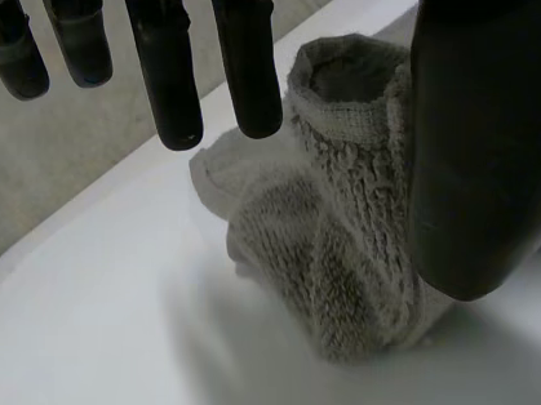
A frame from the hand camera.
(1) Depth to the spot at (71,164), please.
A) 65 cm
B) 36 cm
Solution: A)
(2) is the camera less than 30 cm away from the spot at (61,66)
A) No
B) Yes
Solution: A)
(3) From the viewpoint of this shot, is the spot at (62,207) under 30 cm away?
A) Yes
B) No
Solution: B)
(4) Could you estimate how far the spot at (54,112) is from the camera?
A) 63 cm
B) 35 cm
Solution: A)
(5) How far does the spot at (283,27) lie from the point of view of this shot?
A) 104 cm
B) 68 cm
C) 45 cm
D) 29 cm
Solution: B)
